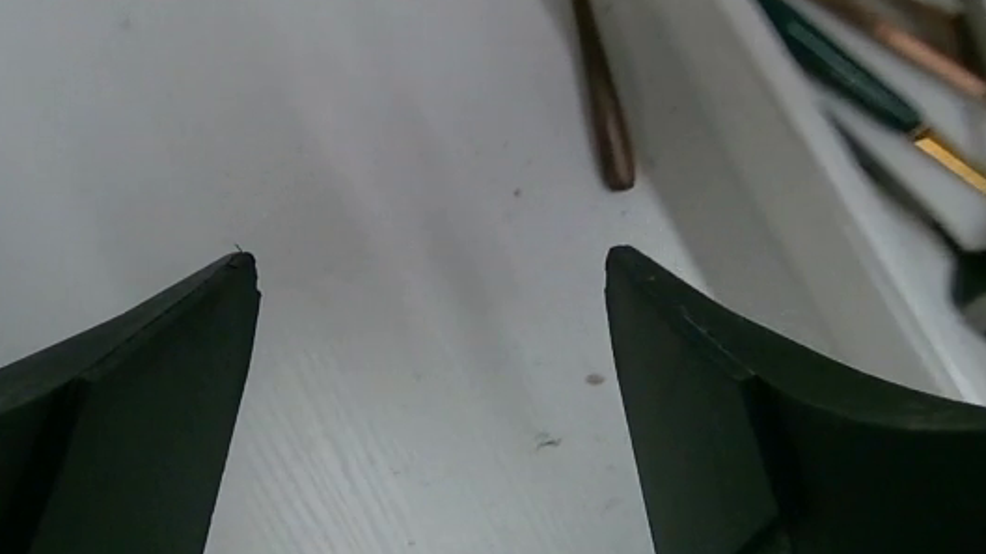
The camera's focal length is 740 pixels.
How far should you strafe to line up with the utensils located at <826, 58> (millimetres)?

Right 135 millimetres.

